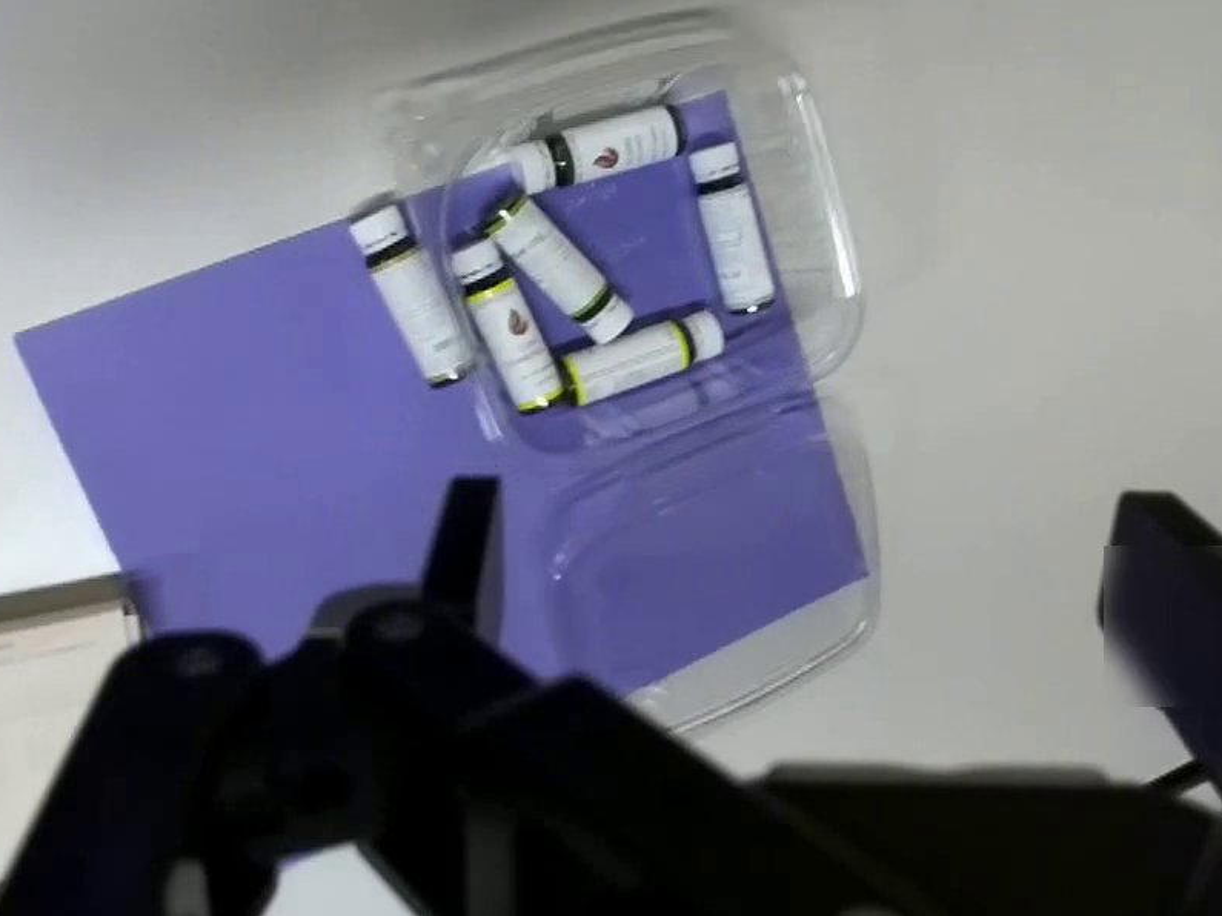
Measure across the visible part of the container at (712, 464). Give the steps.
Actual size ≈ 33.8 cm
Edges: (576, 36), (765, 695)
Size in pixels = √((765 - 576)² + (695 - 36)²) = 686 px
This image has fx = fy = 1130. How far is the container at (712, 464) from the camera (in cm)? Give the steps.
Distance = focal length · actual size / size in pixels = 1130 · 33.8 / 686 = 55.7 cm
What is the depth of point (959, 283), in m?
0.594
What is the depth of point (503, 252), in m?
0.497
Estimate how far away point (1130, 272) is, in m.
0.632
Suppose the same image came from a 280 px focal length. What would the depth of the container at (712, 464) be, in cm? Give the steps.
Distance = focal length · actual size / size in pixels = 280 · 33.8 / 686 = 13.8 cm
